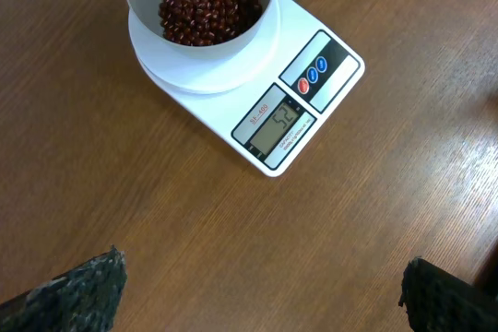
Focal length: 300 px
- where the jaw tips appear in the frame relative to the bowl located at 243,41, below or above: Below.
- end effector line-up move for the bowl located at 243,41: Left by 2.0 cm / up by 5.7 cm.
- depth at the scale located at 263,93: 29.0 cm.
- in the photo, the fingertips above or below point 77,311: Above.
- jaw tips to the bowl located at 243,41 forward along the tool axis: 19.0 cm.
